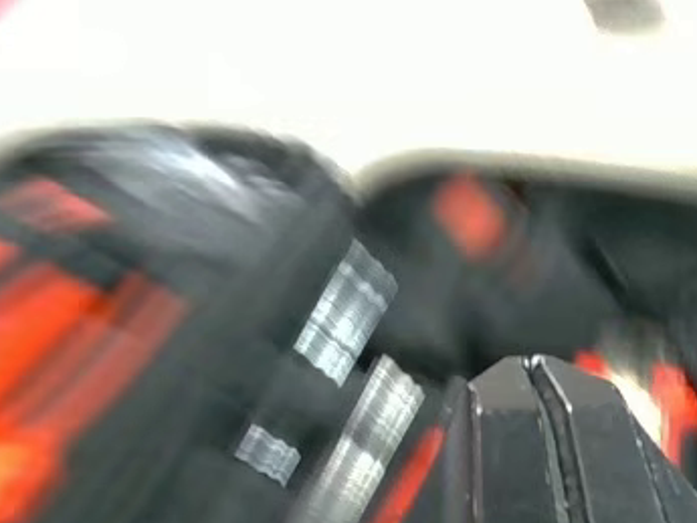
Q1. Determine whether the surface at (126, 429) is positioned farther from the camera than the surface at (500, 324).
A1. No.

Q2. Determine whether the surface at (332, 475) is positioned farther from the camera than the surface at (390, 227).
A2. No.

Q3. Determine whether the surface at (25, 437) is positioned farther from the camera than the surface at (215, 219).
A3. No.

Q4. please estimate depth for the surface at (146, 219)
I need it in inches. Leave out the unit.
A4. 10.7

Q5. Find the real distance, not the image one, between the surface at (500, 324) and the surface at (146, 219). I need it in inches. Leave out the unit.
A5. 4.8

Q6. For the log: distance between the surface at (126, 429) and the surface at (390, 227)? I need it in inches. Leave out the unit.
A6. 4.3

